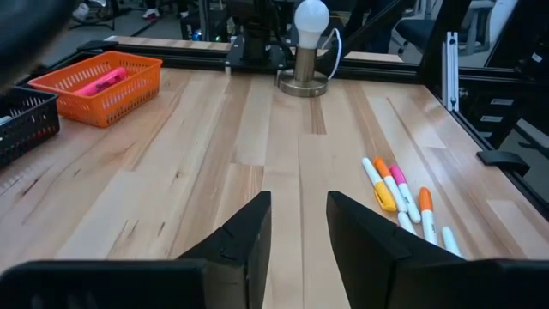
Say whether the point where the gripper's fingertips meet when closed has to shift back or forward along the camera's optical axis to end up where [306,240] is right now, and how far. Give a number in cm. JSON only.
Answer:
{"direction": "forward", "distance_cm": 16.1}

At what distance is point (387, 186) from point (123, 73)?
464mm

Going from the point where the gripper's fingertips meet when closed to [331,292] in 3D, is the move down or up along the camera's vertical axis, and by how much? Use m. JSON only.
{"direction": "down", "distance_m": 0.094}

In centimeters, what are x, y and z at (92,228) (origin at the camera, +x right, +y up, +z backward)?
(-17.8, -6.9, -26.7)

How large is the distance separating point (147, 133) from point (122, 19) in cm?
448.5

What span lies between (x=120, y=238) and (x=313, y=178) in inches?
8.44

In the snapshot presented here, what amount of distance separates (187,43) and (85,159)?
0.481 meters

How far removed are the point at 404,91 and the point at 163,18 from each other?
4354 millimetres

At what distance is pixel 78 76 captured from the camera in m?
0.445

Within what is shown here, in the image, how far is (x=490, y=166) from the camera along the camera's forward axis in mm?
377

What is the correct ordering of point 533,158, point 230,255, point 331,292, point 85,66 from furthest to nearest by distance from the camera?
point 533,158 > point 85,66 > point 331,292 > point 230,255

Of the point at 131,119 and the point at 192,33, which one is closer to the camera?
the point at 131,119

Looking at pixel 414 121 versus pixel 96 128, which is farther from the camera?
pixel 414 121

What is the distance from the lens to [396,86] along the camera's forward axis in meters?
0.575

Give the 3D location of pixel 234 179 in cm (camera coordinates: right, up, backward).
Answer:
(-5.0, -2.7, -33.2)

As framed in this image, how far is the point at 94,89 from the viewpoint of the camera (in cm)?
43.3

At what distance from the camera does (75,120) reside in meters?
0.410

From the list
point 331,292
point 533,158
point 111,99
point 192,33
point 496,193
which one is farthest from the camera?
point 192,33

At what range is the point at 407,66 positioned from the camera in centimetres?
61.1

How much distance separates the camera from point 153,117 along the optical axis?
17.00 inches

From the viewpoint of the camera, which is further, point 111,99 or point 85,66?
point 85,66

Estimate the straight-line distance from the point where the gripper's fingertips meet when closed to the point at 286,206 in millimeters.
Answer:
196

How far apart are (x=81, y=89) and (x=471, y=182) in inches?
22.38

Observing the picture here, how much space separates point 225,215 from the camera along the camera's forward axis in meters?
0.289

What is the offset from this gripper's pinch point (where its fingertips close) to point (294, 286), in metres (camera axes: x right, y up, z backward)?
(0.005, -0.090, -0.124)

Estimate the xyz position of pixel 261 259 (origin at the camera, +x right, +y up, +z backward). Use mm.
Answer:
(-4, -28, -77)

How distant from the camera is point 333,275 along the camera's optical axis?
0.799 feet
